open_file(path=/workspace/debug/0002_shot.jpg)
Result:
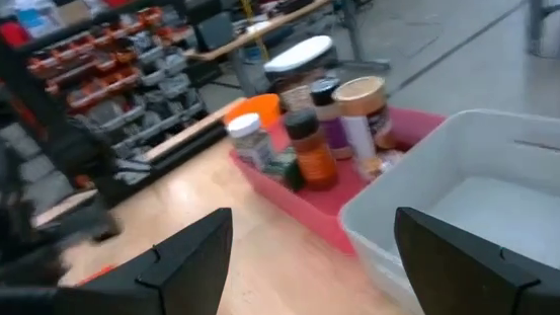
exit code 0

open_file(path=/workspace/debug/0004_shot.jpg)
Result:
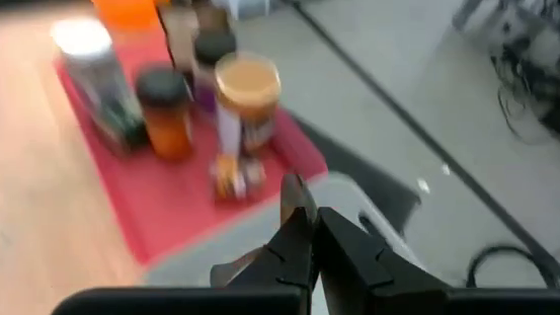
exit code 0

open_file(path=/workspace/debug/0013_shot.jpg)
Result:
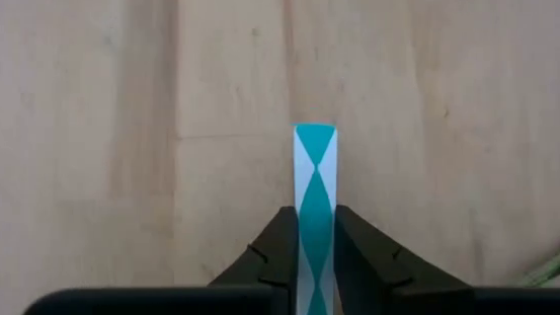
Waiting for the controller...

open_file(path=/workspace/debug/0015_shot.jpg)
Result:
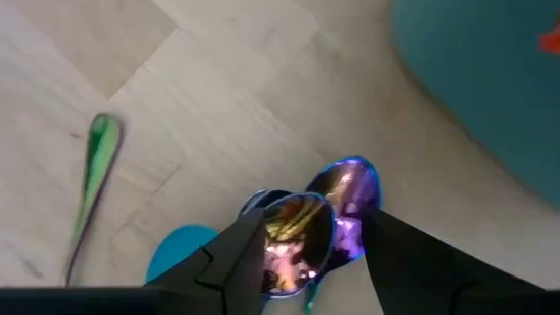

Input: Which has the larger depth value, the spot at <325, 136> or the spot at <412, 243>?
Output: spot at <325, 136>
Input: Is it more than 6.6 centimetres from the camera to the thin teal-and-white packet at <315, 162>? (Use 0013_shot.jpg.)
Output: yes
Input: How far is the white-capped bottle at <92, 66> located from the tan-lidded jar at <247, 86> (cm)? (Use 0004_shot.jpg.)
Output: 15.0
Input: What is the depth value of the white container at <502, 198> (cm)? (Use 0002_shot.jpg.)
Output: 32.2
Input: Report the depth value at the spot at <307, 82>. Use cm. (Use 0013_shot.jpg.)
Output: 12.6
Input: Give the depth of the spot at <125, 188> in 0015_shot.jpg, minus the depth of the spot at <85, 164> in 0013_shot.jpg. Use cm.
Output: 2.0
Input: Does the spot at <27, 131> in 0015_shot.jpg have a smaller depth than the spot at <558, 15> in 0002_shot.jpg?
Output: yes
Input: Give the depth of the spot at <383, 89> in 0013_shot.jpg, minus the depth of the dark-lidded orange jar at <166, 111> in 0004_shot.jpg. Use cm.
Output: -17.5
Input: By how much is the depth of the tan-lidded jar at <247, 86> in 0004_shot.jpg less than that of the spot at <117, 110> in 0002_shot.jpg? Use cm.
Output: 180.7
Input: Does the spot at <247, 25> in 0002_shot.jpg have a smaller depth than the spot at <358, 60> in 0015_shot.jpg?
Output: no
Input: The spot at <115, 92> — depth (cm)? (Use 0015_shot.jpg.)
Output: 15.3
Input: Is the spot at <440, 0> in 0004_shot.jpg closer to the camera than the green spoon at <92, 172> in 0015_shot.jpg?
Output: no
